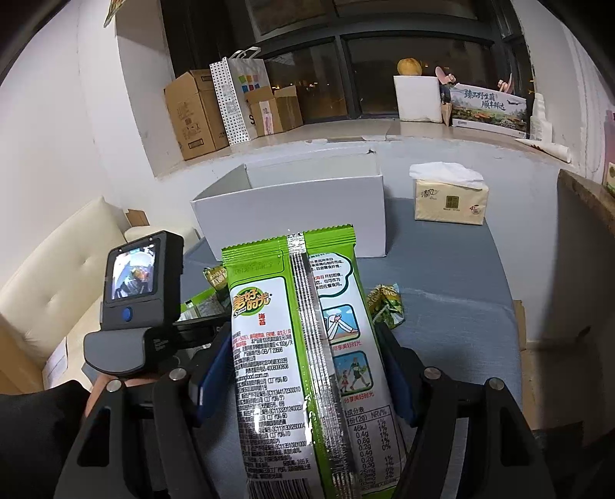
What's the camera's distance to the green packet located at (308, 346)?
~9.0 centimeters
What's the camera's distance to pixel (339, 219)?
~29.3 centimeters
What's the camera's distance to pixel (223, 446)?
~15.5 centimeters
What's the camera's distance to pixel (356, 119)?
~85.3 centimeters
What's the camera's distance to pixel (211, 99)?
~72.4 centimeters
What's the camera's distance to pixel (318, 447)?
~6.4 centimeters
